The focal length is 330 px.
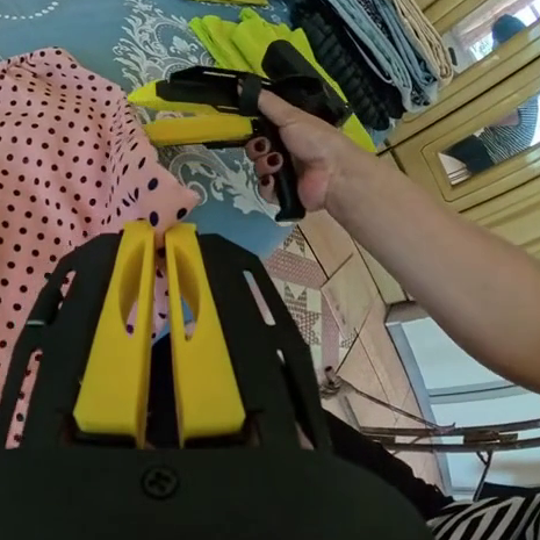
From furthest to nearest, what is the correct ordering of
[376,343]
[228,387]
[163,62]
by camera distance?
1. [376,343]
2. [163,62]
3. [228,387]

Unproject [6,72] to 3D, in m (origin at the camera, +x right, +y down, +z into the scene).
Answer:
(-0.261, -0.209, 0.219)

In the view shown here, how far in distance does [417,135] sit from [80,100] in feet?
4.579

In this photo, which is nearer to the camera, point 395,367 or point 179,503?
point 179,503

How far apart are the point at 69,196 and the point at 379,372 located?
5.682 feet

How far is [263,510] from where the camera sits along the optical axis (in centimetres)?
5.0

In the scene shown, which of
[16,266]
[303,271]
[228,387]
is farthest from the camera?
[303,271]

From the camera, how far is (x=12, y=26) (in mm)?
253

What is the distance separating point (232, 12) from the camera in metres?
0.602

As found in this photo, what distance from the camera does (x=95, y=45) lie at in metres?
0.337

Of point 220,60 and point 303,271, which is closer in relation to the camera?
point 220,60

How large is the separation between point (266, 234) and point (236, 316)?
14.75 inches

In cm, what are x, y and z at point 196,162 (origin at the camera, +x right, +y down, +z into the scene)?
(-9.0, -14.0, 39.8)

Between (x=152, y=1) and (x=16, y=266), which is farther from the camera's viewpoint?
(x=152, y=1)

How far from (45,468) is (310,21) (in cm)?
91.2

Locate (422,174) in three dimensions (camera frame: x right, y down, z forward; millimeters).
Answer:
(704, -395, 1393)

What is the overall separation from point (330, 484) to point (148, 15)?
0.628 m

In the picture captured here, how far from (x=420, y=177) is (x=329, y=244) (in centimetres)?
52.5

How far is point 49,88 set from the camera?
0.250m

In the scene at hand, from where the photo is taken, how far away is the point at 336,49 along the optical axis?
69.9 centimetres

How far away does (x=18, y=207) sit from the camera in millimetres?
220

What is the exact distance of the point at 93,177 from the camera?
27.1 centimetres

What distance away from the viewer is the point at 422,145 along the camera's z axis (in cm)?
132.4
